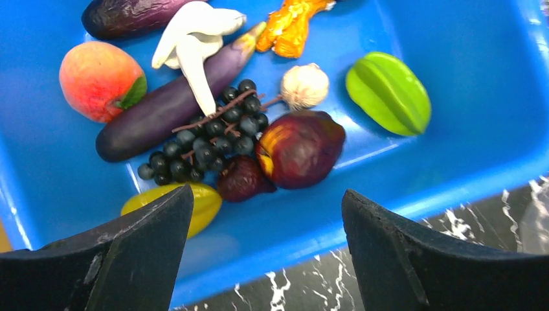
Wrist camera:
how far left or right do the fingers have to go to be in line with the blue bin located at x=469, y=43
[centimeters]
Probably 16.5 centimeters to the right.
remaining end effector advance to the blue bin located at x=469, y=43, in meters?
0.137 meters in the pointing direction.
